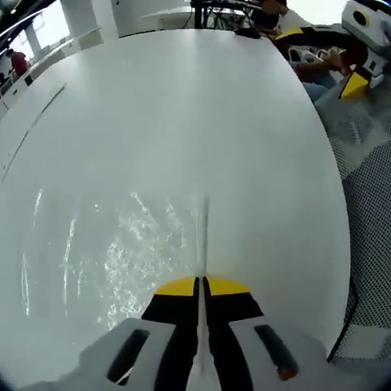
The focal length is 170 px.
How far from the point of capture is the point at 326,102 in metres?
0.202

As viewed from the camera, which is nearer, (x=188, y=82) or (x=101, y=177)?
(x=101, y=177)

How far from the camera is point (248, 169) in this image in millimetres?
167

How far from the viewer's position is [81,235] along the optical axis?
142mm

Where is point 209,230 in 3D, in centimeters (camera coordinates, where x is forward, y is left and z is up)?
(14.3, -1.2, -3.0)

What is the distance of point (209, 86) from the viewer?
0.758 ft

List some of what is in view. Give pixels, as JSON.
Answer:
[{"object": "clear plastic zip bag", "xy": [125, 253]}]

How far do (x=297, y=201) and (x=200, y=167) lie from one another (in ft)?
0.339

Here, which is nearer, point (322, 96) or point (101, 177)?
point (101, 177)

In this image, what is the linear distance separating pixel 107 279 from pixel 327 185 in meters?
0.248

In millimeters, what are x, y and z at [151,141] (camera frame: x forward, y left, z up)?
(185, 50, 61)

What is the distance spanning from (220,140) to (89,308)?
22.0 centimetres

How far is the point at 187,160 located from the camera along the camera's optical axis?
172mm

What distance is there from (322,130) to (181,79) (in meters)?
0.241

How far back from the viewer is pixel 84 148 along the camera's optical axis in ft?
0.614

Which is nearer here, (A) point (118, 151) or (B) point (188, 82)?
(A) point (118, 151)

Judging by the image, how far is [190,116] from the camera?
19.9cm

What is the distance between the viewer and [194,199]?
155 millimetres
